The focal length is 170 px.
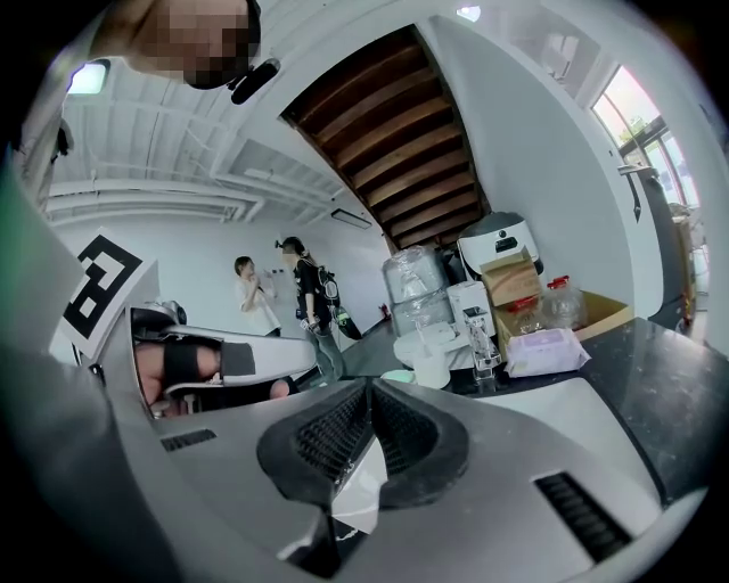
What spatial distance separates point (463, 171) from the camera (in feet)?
5.159

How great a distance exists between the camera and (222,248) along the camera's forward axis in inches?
65.42

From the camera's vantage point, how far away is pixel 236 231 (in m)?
1.829

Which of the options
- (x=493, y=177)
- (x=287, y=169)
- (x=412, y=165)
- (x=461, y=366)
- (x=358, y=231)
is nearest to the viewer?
(x=461, y=366)

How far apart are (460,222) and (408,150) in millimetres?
1214

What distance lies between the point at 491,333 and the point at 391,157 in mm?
1790

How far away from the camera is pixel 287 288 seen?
2.291 meters

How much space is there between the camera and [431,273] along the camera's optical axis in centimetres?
140.4

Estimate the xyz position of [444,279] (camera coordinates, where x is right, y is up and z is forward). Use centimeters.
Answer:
(67.0, 9.9, 142.1)

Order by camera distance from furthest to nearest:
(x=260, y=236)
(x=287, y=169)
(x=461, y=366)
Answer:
(x=260, y=236)
(x=287, y=169)
(x=461, y=366)

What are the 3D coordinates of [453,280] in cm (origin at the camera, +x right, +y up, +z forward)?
(107.4, 12.8, 201.4)

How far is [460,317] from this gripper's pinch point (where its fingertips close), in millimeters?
1069

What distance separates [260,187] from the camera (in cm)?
160.1

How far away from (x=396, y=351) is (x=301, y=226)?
103.14 inches

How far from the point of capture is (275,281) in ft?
7.064

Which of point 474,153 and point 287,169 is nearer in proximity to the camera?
point 474,153

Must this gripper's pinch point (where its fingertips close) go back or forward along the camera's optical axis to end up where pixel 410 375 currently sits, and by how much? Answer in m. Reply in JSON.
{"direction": "forward", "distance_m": 0.362}

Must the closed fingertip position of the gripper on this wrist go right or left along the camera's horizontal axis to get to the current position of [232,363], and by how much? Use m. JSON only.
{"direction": "left", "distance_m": 0.069}

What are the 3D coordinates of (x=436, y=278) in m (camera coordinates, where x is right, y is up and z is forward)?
(0.585, 0.107, 1.397)

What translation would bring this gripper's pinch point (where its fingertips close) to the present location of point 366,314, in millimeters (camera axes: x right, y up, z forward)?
(-29, -477, 3662)

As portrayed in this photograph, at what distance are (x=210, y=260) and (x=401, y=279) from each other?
208.9 cm

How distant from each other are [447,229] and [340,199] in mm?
1933

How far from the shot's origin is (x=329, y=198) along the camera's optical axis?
8.140 ft

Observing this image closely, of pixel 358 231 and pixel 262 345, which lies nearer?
pixel 262 345

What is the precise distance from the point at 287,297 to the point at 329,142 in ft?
6.319

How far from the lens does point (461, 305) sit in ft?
3.044

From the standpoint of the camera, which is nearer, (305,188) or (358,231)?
(305,188)
